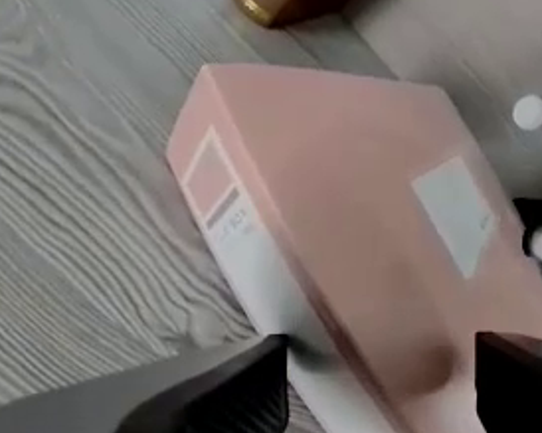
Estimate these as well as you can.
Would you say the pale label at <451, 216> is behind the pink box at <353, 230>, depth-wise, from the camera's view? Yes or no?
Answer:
Yes
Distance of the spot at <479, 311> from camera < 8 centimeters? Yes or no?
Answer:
No
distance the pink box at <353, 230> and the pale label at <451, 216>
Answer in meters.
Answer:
0.074 meters or so.
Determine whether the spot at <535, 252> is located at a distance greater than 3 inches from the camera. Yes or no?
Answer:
Yes
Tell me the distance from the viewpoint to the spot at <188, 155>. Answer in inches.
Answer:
The depth is 4.8 inches.
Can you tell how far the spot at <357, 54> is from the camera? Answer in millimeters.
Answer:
I'd estimate 287 millimeters.
